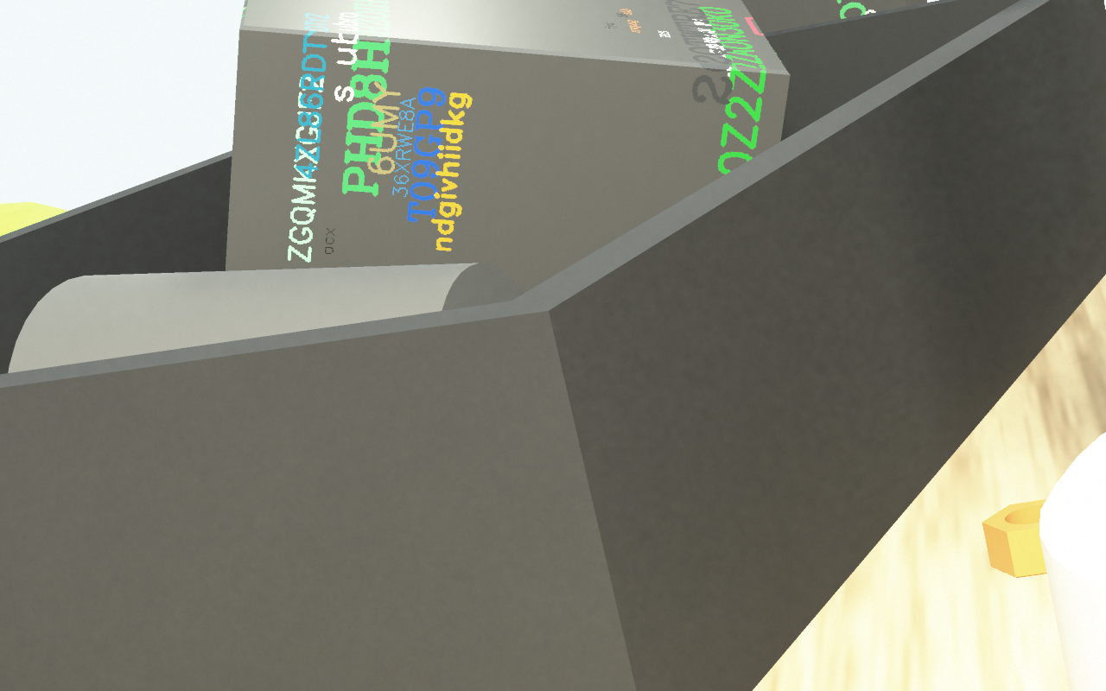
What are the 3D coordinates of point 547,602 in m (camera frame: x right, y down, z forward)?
(-0.001, 0.038, 0.352)

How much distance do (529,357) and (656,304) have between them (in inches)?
1.46

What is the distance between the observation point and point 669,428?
371mm

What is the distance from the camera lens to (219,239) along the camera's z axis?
70.8 centimetres

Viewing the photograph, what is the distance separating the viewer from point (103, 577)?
15.14 inches

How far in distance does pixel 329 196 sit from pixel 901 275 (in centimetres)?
13.2

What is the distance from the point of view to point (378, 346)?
1.154 ft

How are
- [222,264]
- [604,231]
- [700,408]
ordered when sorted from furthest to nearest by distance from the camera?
[222,264] → [604,231] → [700,408]

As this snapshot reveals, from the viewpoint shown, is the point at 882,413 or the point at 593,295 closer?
the point at 593,295

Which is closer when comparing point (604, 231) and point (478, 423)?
point (478, 423)

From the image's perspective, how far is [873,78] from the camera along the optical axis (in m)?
0.694

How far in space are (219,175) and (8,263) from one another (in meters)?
0.104

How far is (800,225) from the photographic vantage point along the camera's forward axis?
1.423 feet

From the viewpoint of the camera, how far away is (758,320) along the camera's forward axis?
0.410 m

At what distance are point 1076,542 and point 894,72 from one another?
38.9cm

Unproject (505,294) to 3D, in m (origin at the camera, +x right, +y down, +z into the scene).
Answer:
(-0.010, -0.010, 0.495)

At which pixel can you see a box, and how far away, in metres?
(485, 126), 0.529 metres

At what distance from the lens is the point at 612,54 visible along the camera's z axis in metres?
0.527
